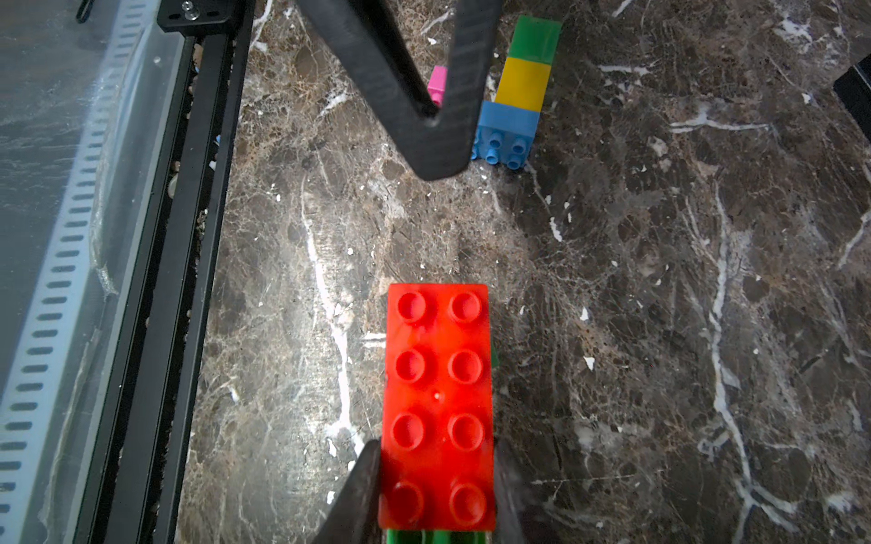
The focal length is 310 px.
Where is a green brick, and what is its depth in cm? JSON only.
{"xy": [536, 32], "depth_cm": 22.1}
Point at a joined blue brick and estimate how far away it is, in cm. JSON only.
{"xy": [506, 123], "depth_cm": 20.2}
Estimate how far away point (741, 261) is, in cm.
20.4
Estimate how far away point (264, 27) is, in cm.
27.6
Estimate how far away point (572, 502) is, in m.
0.173
